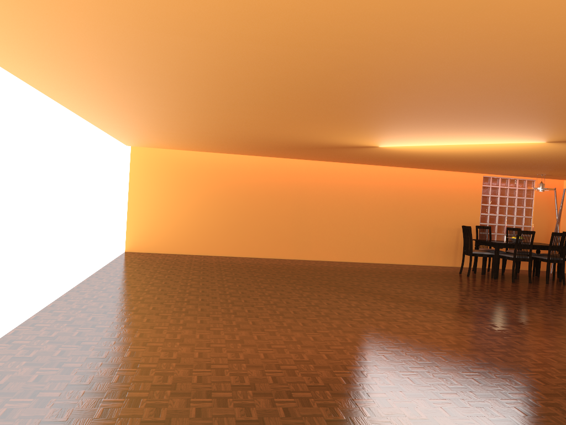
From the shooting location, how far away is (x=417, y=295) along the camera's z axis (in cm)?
578

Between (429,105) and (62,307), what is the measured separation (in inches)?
131

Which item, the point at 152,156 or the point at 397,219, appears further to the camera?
the point at 397,219

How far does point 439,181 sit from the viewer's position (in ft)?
29.4

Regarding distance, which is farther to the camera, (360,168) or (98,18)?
(360,168)

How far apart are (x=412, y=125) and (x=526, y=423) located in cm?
244

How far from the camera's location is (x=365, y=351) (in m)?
3.45

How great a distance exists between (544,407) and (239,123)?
129 inches

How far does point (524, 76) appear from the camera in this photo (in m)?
2.44

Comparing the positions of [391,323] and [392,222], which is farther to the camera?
[392,222]

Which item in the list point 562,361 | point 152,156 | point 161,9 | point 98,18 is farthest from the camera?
point 152,156

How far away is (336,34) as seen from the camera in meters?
2.02

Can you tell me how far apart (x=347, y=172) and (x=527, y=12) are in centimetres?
701

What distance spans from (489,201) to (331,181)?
3.07m

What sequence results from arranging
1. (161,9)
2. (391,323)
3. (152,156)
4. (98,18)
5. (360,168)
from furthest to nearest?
(360,168) > (152,156) > (391,323) > (98,18) > (161,9)

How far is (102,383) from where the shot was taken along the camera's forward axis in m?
2.58

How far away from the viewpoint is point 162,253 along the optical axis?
8.21 m

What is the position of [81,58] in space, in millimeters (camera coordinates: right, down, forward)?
(-1089, -832, 2650)

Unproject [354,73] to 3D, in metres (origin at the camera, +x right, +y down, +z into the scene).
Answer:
(0.38, -0.74, 2.60)

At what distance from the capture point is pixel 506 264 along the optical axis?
923cm

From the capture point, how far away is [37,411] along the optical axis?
87.0 inches

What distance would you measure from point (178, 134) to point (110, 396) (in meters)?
3.81

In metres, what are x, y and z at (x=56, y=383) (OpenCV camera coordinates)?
(-1.17, 0.88, 2.54)
